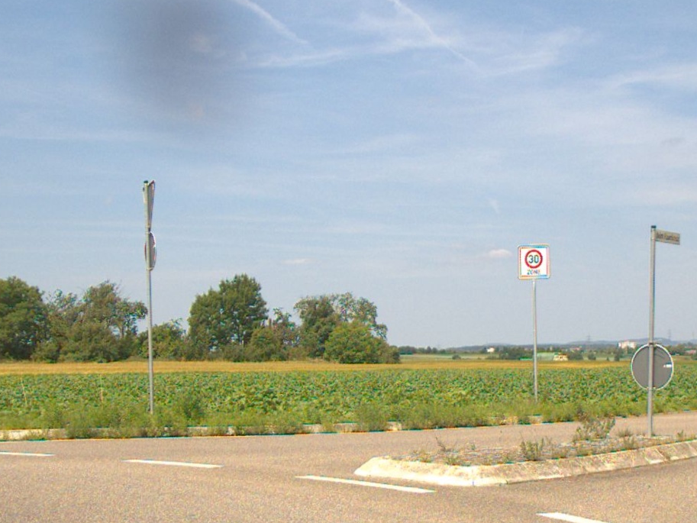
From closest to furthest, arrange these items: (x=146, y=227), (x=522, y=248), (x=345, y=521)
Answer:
(x=345, y=521) → (x=146, y=227) → (x=522, y=248)

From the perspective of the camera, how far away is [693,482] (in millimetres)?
12270

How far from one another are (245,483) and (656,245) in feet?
23.2

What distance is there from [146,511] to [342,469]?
13.5ft

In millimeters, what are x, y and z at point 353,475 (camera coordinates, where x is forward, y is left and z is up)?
(13278, -58, -2196)

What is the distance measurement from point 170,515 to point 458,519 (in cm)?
230

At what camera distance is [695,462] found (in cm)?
1474

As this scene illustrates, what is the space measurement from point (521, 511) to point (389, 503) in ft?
3.89

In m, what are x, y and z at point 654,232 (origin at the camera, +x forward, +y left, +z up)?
(16.45, -4.12, 0.37)

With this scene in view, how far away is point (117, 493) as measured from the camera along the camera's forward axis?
11334 mm

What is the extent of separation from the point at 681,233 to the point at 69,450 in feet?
29.2

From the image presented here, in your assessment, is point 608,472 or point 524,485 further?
point 608,472

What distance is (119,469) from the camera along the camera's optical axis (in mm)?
13616

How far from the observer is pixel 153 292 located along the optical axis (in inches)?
790

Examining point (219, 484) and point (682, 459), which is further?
point (682, 459)

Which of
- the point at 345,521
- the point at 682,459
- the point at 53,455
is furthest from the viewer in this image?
the point at 53,455

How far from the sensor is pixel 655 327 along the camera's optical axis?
53.8 ft

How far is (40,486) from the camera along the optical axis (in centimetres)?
1176

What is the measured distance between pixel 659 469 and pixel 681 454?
5.08 feet

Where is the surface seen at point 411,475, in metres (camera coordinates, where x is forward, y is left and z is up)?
(12.61, -0.65, -2.09)

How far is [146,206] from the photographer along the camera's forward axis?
2018 centimetres

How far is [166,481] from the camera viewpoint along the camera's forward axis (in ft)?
40.4

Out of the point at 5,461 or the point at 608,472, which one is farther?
the point at 5,461
